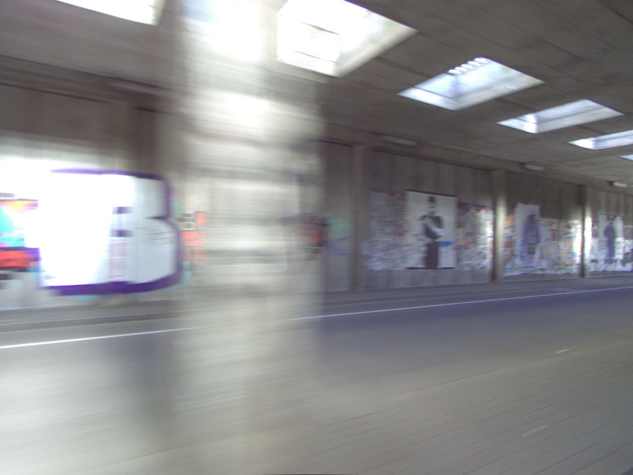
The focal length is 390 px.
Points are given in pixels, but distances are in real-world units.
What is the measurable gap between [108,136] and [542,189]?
707 inches

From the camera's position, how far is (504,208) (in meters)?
16.8

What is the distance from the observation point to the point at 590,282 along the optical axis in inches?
645

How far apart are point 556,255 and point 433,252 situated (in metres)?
8.39

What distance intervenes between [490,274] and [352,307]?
925cm

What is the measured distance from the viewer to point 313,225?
1188 cm

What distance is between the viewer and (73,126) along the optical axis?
8616 millimetres

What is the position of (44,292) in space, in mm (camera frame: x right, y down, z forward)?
(-5879, 1136, 8327)

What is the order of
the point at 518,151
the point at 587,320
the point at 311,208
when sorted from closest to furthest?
1. the point at 587,320
2. the point at 311,208
3. the point at 518,151

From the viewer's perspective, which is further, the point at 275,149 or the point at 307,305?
the point at 307,305

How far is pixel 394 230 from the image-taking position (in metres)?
13.6

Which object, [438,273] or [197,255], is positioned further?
[438,273]

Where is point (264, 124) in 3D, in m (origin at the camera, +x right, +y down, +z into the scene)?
(-0.25, -0.53, 1.88)

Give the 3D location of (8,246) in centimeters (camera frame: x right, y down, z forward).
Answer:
(-639, 17, 799)

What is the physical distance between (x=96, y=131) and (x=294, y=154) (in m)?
8.70

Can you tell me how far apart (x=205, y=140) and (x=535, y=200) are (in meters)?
19.6

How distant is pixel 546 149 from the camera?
48.8ft

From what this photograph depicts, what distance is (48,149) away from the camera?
8.36 metres

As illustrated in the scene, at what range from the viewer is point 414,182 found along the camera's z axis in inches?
554

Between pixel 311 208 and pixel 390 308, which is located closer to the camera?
pixel 390 308

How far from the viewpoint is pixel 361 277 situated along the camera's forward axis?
40.9ft

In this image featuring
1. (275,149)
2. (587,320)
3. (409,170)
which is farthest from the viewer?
(409,170)

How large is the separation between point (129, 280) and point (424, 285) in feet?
30.4
